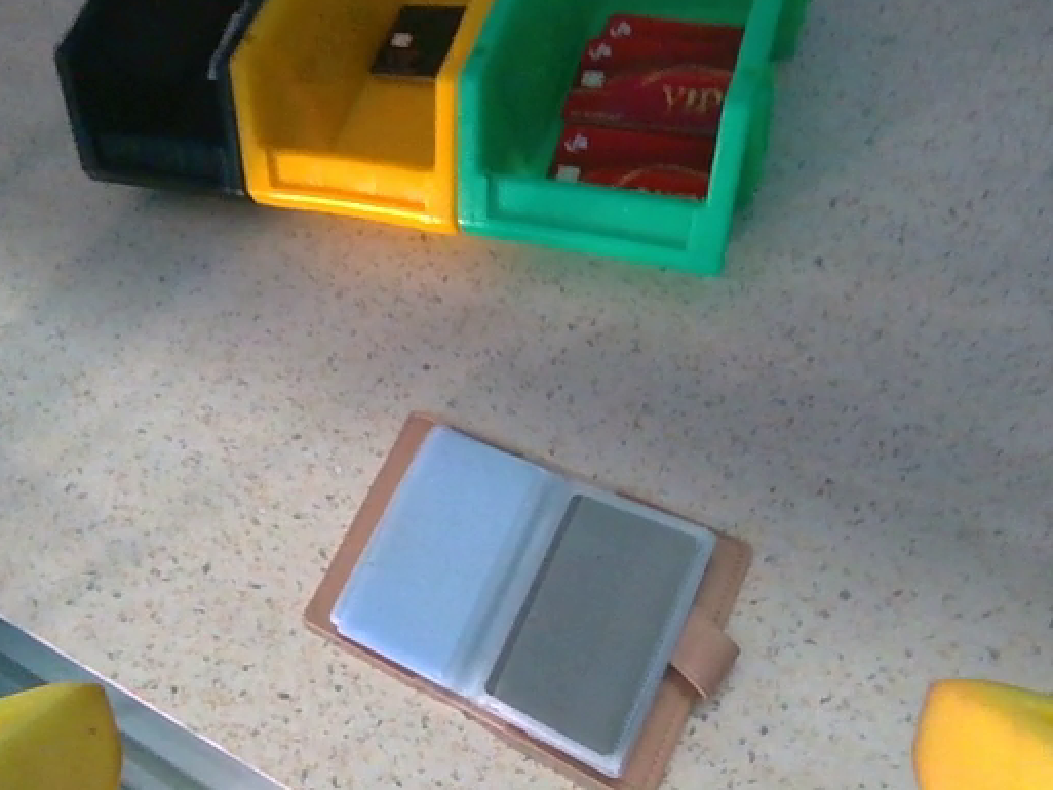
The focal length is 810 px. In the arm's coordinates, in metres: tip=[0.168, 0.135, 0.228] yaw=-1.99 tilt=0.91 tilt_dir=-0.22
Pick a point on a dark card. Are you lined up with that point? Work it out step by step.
Dark card: pixel (421, 37)
Going straight down, the gripper lands at: (666, 766)
Gap right in the picture: about -0.100 m
Gap up in the picture: about 0.381 m
Picture right, in the arm's axes = (cos(yaw), sin(yaw)) = (cos(-1.99), sin(-1.99)) = (-0.407, -0.913)
Picture up, in the arm's axes = (-sin(yaw), cos(yaw)) = (0.913, -0.407)
Move = gap right * picture right + gap up * picture up = -0.100 * (-0.407, -0.913) + 0.381 * (0.913, -0.407) = (0.389, -0.064) m
New position = tip + move = (0.168, 0.135) + (0.389, -0.064) = (0.557, 0.071) m
Length of the move = sqrt(0.389^2 + (-0.064)^2) = 0.394 m
Lined up (within 0.02 m)? 0.394 >= 0.02, so no
